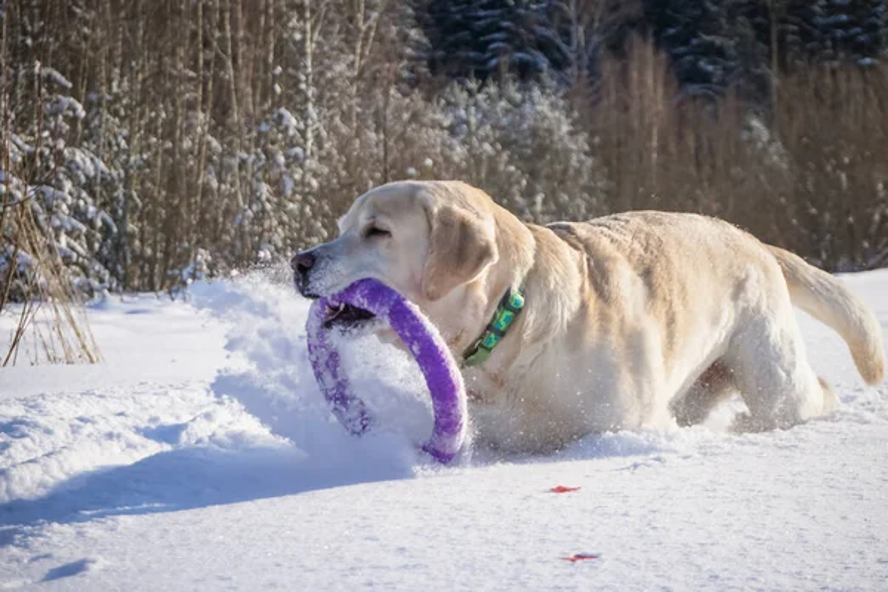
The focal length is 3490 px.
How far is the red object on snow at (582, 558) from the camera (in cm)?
387.6
